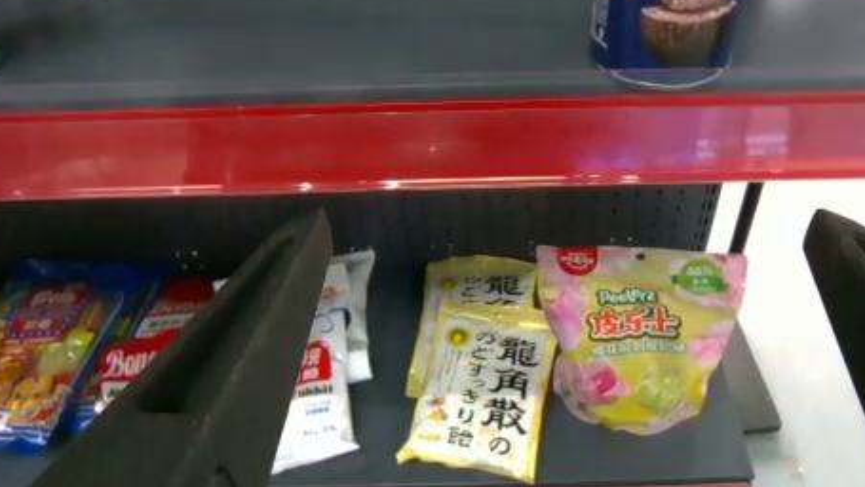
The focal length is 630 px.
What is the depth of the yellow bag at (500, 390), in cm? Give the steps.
True size ≈ 11.9 cm
Endpoints: (429, 379), (544, 397)
Size in the image = √((544 − 429)² + (397 − 379)²) = 116 px
Distance from the camera = focal length × true size ÷ size in the image = 630 × 11.9 ÷ 116 = 64.6 cm
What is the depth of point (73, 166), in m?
0.28
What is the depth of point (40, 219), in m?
0.73
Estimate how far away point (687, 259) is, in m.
0.52
